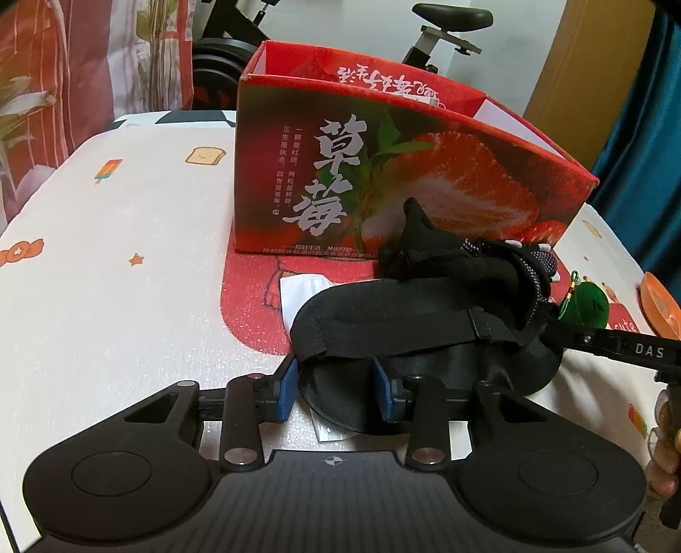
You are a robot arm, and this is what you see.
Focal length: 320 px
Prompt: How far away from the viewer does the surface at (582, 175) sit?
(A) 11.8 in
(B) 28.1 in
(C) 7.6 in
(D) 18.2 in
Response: C

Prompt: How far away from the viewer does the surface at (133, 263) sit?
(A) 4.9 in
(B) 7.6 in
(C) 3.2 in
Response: B

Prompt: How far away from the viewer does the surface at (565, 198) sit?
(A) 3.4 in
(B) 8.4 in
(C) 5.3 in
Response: B

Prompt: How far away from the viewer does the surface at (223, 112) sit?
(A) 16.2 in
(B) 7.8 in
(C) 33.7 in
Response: A

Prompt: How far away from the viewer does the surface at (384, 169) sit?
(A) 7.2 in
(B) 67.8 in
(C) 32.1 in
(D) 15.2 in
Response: A

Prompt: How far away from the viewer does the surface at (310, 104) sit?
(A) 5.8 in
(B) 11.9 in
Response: A

